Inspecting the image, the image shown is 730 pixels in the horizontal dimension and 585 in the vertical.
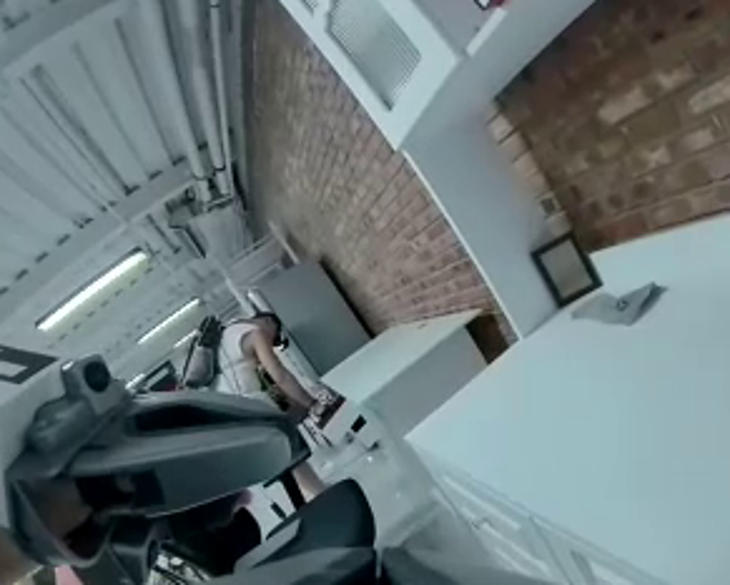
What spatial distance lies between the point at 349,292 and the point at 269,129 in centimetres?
123.4

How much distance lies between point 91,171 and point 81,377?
10.518 ft

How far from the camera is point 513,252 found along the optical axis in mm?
856

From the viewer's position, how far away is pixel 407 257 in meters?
1.79

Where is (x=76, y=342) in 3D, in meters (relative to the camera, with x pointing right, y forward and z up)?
(-3.294, 3.782, -0.442)

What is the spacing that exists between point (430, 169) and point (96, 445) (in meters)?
0.81

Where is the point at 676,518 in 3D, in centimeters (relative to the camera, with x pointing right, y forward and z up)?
(26.2, 22.2, -17.7)

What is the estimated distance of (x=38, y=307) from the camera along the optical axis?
307.6cm

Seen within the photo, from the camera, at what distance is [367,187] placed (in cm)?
174.3

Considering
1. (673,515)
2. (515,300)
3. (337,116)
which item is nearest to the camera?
(673,515)

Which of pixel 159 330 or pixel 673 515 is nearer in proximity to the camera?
pixel 673 515

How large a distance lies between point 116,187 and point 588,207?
335.9cm

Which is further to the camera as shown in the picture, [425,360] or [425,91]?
[425,360]

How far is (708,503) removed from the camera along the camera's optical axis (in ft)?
0.70

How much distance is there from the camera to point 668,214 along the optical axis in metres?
0.67

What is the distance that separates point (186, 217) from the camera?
12.172ft

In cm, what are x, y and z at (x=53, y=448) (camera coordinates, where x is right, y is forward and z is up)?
(-15.1, 14.4, -6.7)

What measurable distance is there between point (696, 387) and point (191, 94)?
9.184 ft

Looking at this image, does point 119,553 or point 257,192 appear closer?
point 119,553

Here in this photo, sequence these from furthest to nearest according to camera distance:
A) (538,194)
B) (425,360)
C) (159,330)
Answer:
(159,330) > (425,360) > (538,194)

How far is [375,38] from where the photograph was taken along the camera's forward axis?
2.285 ft

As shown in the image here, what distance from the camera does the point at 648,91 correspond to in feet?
1.93

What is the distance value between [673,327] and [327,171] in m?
1.79
